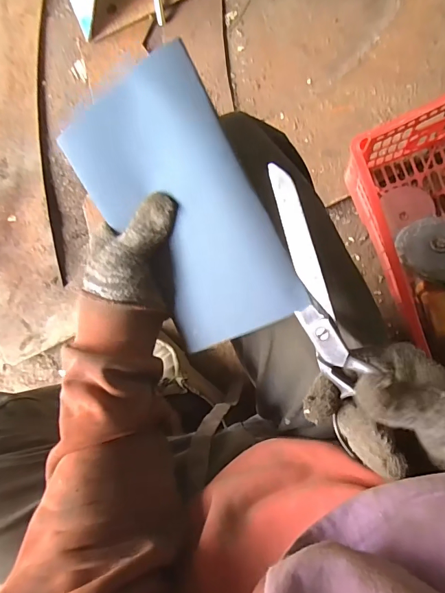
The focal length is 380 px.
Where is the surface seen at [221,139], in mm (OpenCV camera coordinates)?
(-1, -122, 298)

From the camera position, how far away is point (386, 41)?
712 millimetres

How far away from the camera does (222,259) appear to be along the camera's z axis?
12.65 inches

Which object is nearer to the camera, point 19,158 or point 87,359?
point 87,359

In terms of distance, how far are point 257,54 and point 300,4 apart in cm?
12.9

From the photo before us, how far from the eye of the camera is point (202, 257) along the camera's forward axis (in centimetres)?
33.0

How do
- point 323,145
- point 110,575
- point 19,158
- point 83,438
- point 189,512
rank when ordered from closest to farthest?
point 110,575 → point 83,438 → point 189,512 → point 323,145 → point 19,158

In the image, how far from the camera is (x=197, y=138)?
0.30m

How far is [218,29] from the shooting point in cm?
76.3

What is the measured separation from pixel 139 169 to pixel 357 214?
482 mm

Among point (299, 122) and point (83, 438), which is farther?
point (299, 122)

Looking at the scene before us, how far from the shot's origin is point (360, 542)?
259 mm

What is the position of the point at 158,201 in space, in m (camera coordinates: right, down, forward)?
(-0.054, -0.080, 0.324)

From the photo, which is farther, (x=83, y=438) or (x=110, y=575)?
(x=83, y=438)

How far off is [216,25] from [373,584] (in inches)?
35.41

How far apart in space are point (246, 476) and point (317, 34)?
79.1 cm

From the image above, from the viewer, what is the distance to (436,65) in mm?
685

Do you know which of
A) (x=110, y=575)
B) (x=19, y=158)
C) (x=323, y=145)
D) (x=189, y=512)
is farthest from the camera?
(x=19, y=158)

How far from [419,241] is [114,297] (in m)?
0.50

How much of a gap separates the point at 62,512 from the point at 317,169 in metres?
0.64

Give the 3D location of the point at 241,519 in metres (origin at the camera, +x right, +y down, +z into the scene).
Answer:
(0.015, 0.181, 0.312)

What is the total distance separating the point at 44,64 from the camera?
2.640 ft

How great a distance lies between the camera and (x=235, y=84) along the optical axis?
2.455ft
